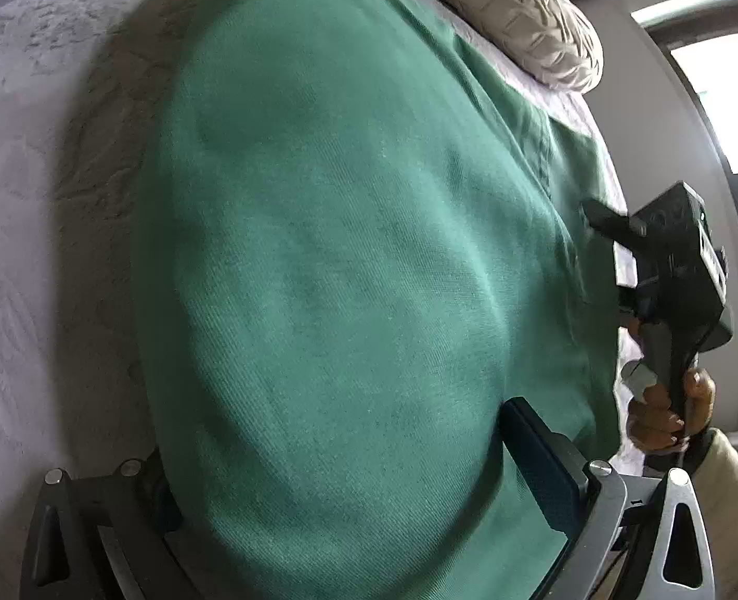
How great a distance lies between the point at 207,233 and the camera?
2.18 inches

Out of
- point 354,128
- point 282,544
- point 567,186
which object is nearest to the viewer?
point 282,544

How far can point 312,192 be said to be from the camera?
0.070m

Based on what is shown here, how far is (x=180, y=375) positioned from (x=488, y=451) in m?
0.092

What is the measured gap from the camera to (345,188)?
2.94 inches

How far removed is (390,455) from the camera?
70 millimetres

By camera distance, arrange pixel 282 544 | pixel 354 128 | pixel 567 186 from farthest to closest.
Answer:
pixel 567 186 > pixel 354 128 > pixel 282 544

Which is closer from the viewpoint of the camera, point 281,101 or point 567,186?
point 281,101

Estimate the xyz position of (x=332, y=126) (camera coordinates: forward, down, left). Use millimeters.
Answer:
(74, -45, 9)

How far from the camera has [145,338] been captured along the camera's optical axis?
5.5 cm

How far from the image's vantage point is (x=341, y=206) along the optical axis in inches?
2.90

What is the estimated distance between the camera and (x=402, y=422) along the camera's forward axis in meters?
0.074

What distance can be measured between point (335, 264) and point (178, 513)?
72mm

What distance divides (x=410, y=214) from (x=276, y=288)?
43 millimetres

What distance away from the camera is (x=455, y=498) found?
79mm

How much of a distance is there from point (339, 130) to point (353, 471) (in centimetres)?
8.3

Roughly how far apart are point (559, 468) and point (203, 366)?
0.294 ft

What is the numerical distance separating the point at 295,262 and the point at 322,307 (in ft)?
0.036

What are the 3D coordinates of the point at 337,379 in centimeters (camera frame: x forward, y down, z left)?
(6.7, 1.7, 0.7)

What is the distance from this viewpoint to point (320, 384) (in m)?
0.064

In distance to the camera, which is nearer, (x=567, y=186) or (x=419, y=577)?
(x=419, y=577)

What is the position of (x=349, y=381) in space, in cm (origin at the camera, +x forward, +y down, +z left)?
(6.8, 1.8, 0.4)
